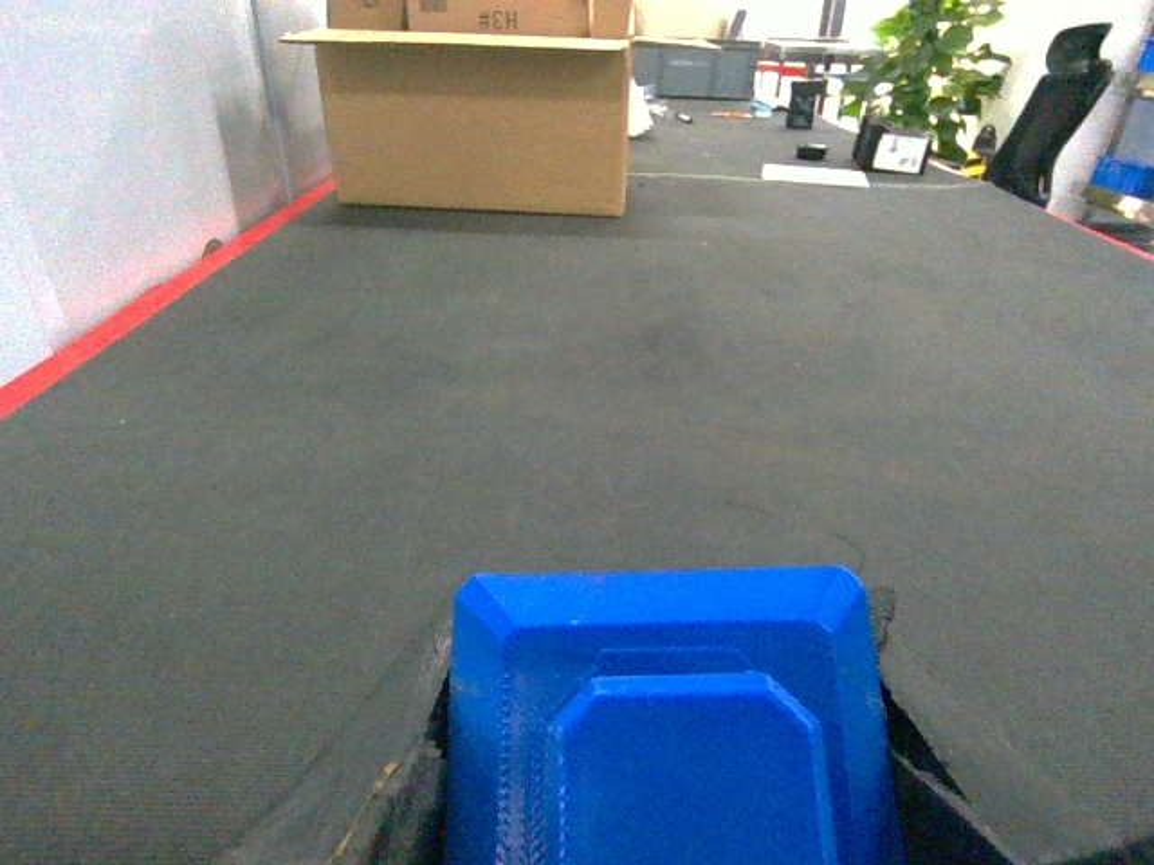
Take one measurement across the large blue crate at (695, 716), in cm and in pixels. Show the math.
True size ≈ 4.4 cm
Edge pixels: (451, 716), (882, 716)
Apparent size = 882 - 451 = 431 px
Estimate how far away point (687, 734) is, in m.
0.067
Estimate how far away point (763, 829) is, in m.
0.065
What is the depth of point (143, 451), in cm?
53.2
